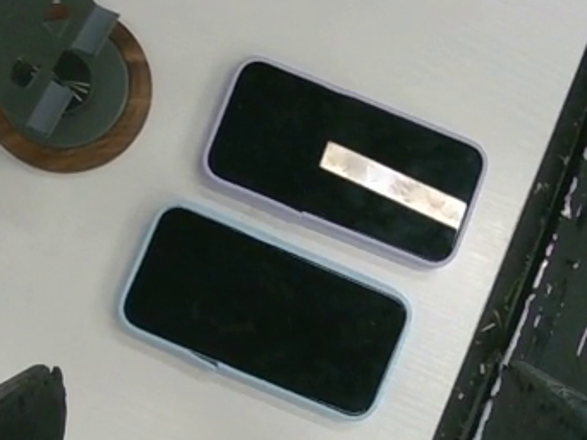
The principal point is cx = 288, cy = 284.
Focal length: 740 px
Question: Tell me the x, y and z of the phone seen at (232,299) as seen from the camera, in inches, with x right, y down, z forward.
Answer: (-1.2, 0.3, 15.7)

